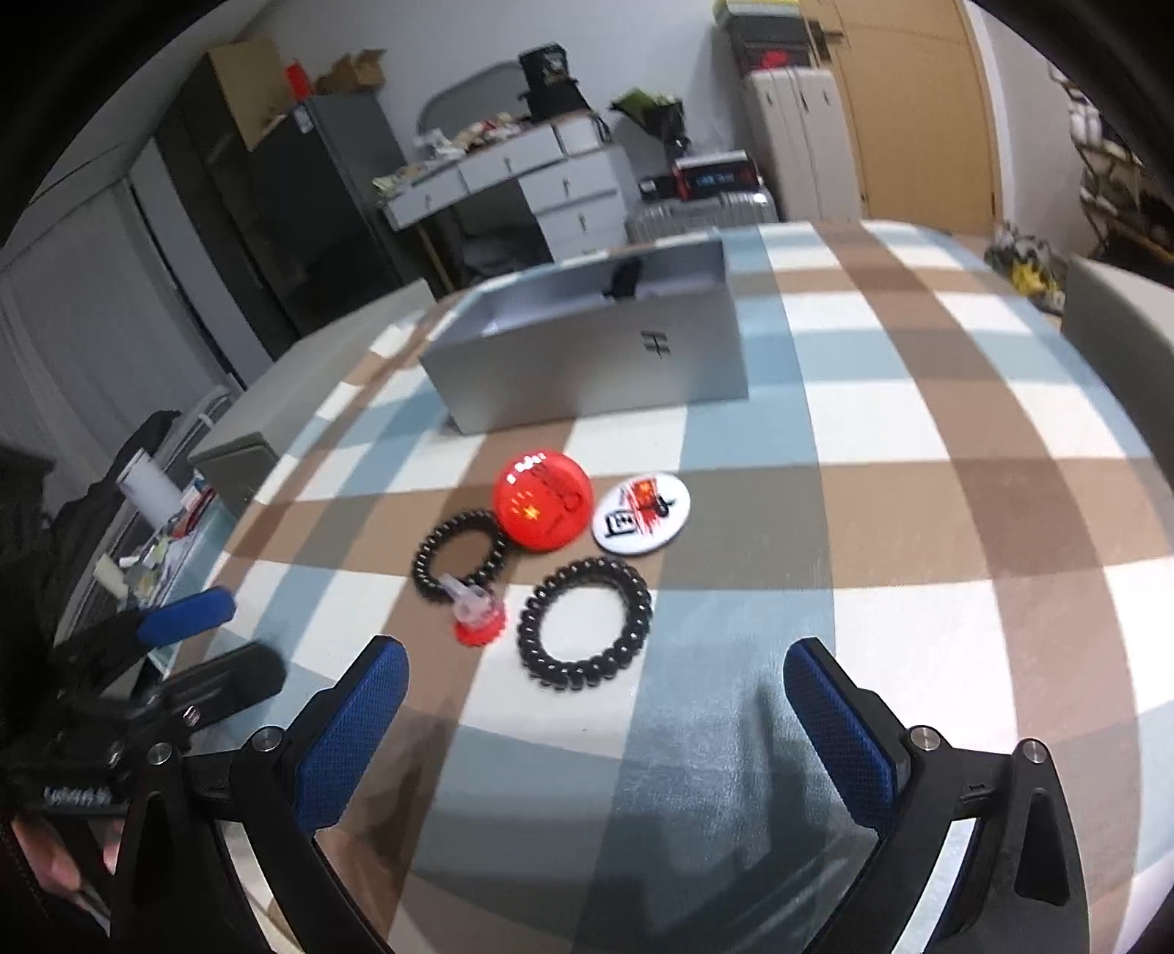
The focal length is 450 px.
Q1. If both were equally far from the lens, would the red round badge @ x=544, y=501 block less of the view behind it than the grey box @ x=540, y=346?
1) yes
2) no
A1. 1

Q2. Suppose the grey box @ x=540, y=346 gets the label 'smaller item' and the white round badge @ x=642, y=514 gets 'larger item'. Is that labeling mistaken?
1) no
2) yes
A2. 2

